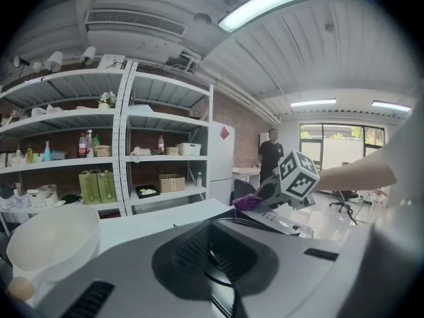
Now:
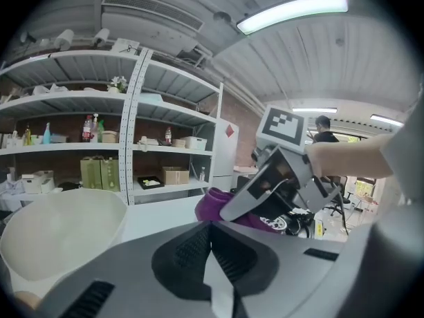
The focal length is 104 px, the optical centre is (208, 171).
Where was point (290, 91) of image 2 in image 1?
[286, 86]
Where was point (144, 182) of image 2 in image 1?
[141, 191]
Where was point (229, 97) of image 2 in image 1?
[224, 98]
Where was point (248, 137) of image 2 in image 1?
[247, 137]
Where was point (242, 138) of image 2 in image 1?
[241, 139]
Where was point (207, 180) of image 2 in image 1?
[204, 185]
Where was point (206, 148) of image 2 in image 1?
[201, 153]
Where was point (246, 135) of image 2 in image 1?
[245, 135]
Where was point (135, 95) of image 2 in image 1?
[123, 108]
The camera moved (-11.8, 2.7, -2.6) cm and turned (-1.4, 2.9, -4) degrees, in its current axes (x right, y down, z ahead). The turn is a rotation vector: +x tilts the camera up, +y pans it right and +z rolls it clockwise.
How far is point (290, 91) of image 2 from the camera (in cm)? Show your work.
In image 1: (286, 86)
Lens distortion: too large to triangulate
Estimated depth: about 189.4 cm
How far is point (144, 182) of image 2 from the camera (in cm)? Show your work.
In image 1: (141, 191)
Lens distortion: too large to triangulate
Estimated depth: about 102.9 cm
